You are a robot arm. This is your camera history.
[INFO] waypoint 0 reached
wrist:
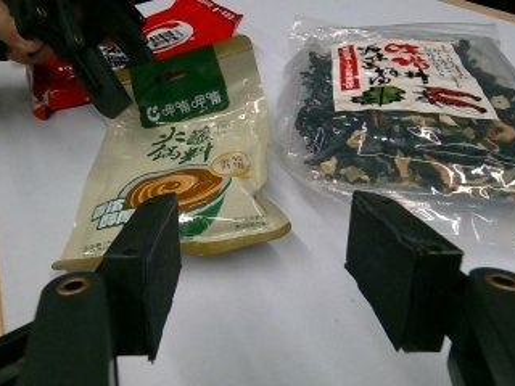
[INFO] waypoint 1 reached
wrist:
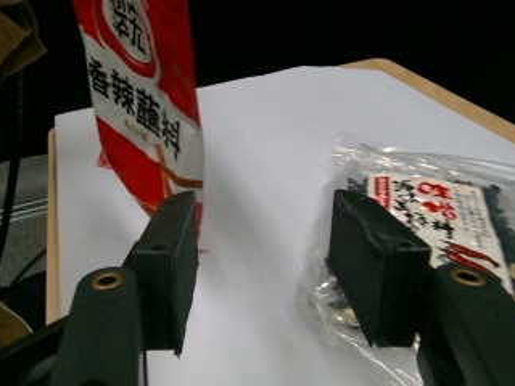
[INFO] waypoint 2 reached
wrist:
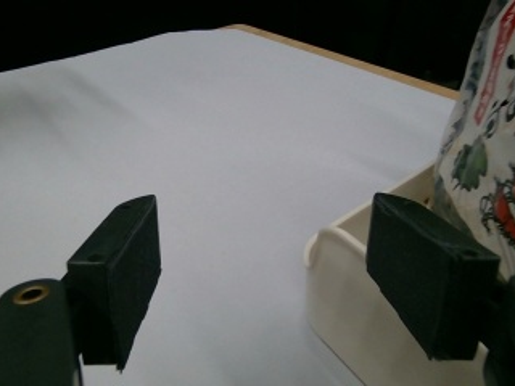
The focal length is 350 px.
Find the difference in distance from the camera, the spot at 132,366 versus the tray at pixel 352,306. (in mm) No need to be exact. 34
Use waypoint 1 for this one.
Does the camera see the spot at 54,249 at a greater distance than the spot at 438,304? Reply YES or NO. YES
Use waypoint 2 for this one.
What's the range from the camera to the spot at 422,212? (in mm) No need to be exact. 88
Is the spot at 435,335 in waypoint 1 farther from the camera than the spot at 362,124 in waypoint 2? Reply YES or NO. NO
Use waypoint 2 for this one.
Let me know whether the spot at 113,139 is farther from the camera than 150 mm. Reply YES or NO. YES
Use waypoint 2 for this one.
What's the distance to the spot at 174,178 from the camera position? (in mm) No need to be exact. 308
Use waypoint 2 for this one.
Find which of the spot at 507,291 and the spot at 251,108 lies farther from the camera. spot at 251,108
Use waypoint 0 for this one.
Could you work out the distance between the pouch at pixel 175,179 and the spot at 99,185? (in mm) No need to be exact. 62
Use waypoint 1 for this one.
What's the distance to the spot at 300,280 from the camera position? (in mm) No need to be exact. 283
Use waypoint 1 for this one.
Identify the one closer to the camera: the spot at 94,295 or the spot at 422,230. spot at 94,295
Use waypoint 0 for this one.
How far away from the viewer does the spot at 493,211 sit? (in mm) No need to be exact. 188
